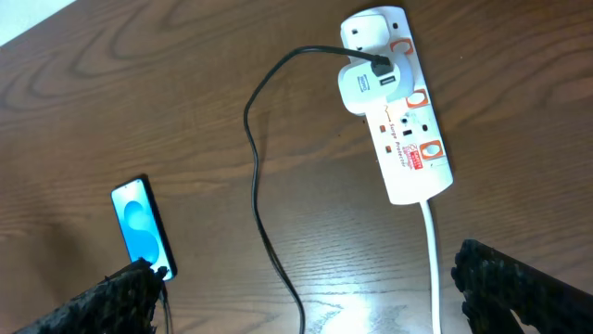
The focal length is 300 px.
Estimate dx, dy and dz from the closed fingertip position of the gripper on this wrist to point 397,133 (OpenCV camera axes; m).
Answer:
(0.107, -0.068, 0.214)

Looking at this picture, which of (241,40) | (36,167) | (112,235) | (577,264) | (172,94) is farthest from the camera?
(36,167)

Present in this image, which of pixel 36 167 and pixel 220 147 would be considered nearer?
pixel 220 147

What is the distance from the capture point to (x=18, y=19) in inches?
19.66

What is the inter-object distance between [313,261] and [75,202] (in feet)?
1.389

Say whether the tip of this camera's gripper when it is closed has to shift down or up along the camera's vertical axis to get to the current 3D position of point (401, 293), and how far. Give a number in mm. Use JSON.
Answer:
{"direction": "down", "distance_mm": 111}

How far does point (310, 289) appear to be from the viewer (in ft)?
1.236

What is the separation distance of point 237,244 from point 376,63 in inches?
11.27

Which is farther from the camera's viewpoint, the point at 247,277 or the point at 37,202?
the point at 37,202

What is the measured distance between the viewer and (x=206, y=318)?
0.431 m

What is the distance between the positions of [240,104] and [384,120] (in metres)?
0.188

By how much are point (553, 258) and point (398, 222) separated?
0.146 meters

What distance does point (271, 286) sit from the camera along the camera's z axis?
0.394 meters

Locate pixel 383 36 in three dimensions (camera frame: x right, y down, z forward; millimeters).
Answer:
(91, -132, 306)

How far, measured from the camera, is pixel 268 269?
395 mm

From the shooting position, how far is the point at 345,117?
35.3 centimetres

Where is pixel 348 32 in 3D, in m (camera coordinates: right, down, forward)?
(0.059, -0.141, 0.320)

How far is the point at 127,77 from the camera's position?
1.504 feet

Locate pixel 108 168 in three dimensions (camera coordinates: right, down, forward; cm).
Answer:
(-29.7, 0.4, 48.0)

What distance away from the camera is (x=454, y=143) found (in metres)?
0.316

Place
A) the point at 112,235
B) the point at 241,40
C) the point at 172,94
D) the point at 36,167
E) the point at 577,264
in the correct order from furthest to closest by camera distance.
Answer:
the point at 36,167
the point at 112,235
the point at 172,94
the point at 241,40
the point at 577,264

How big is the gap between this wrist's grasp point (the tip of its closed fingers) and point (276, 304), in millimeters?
334

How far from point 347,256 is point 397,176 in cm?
11.6

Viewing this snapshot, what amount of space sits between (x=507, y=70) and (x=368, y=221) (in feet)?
0.691

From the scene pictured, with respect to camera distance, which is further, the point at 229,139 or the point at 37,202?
the point at 37,202

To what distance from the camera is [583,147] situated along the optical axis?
280 millimetres

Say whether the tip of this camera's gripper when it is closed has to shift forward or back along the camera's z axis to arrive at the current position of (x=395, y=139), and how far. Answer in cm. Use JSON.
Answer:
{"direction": "forward", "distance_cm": 21.5}
